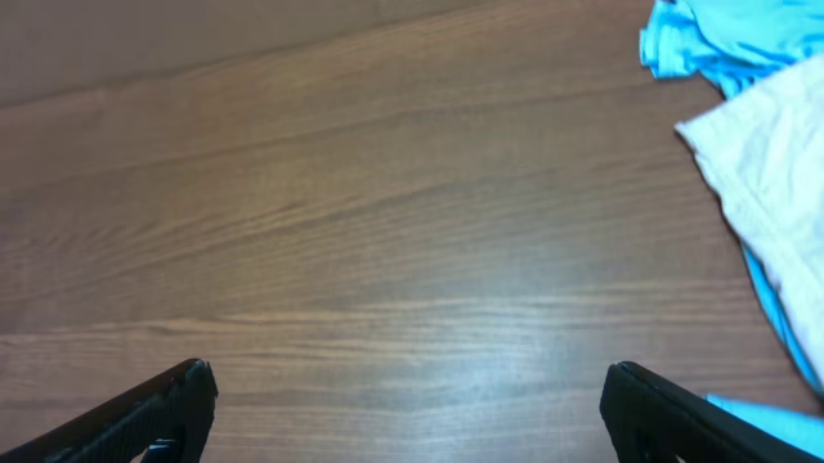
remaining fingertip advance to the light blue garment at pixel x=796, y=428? approximately 12.2 cm
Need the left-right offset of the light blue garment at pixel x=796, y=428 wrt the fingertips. 25.1 cm to the right
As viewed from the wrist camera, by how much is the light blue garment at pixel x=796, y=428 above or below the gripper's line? 15.9 cm down
